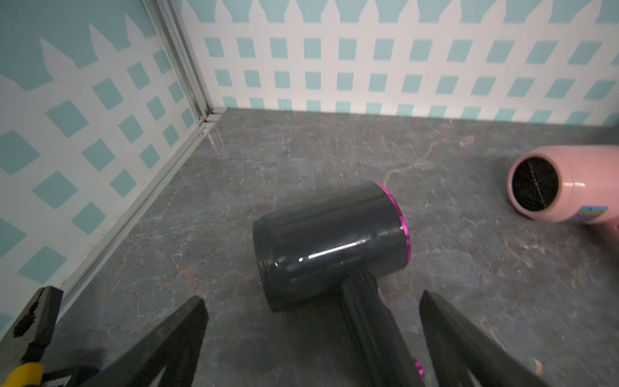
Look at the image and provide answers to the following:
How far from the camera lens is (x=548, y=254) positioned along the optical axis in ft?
0.699

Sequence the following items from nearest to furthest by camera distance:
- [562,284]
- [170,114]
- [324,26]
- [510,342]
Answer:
[510,342] < [562,284] < [324,26] < [170,114]

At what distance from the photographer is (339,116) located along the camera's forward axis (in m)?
0.390

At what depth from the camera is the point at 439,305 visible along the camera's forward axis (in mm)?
81

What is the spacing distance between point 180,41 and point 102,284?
1.214 ft

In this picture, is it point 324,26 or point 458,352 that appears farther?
point 324,26

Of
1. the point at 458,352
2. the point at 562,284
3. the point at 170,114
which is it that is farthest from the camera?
the point at 170,114

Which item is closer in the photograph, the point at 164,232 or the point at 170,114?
the point at 164,232

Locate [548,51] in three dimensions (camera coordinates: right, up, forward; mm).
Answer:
(366, 197, 333)

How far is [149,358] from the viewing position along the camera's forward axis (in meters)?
0.061

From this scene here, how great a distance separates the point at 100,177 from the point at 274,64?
1.021ft

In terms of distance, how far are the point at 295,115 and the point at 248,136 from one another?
3.80 inches

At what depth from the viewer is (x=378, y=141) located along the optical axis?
33.9cm

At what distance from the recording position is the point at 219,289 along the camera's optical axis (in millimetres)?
197

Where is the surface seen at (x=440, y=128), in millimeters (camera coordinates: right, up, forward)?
(212, 92, 358)

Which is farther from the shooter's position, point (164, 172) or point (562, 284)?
point (164, 172)

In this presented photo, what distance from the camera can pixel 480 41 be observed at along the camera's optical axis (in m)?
0.336

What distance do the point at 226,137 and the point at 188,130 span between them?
0.145 metres

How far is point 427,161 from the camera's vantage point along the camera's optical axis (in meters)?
0.306

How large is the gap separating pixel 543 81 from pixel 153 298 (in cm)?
61.1

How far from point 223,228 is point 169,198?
9.2cm

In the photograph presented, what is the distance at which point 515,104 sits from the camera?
0.387 m

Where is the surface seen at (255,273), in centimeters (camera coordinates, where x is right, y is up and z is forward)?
(-5.4, -7.7, 20.5)
